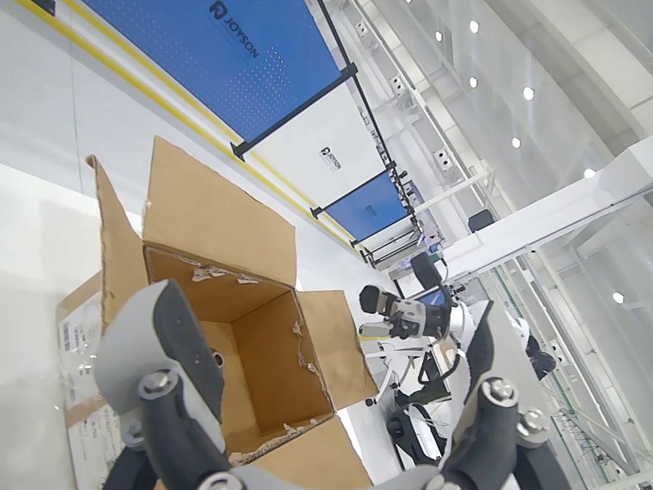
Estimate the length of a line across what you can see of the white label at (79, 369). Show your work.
True span ≈ 10.3 cm
Endpoints: (79, 306), (79, 403)
Span in pixels = 403 − 306 = 97 px
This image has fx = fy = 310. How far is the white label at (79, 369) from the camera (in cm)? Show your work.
Distance from the camera = focal length × true span ÷ span in pixels = 310 × 10.3 ÷ 97 = 32.9 cm
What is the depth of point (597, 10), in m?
4.930
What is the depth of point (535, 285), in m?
7.143
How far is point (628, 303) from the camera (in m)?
6.178
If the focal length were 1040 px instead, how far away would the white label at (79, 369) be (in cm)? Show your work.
Distance from the camera = focal length × true span ÷ span in pixels = 1040 × 10.3 ÷ 97 = 110.4 cm
